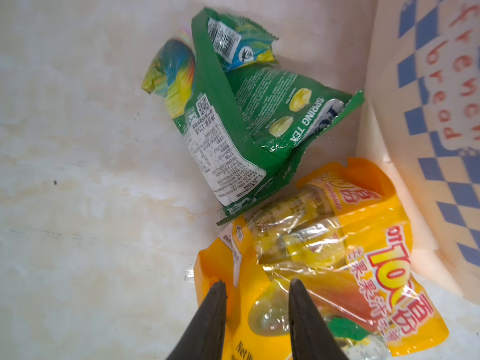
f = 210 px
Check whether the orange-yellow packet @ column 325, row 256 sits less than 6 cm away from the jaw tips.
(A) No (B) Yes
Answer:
B
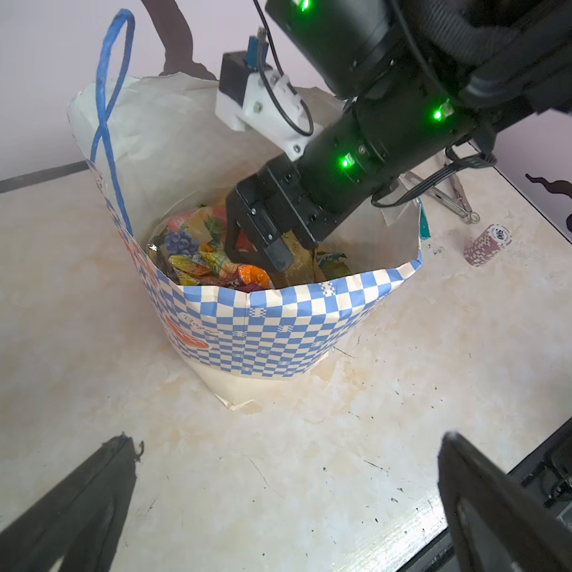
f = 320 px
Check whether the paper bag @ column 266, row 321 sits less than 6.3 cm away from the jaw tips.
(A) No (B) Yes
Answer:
A
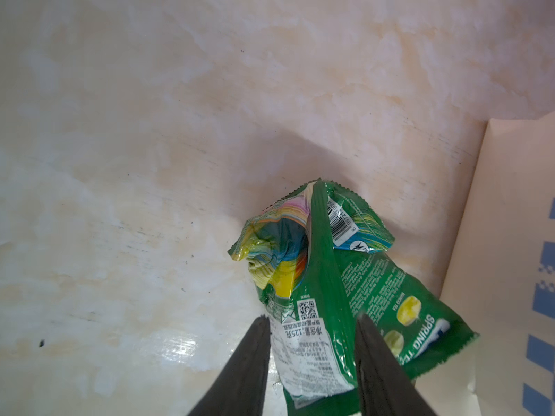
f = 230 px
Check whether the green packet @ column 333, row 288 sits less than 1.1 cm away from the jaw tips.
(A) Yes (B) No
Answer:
B
